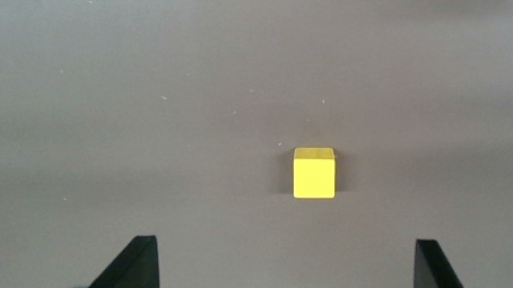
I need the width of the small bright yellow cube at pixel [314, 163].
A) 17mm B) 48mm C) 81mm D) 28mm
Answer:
B
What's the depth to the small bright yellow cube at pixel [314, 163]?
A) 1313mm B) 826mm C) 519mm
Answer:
C
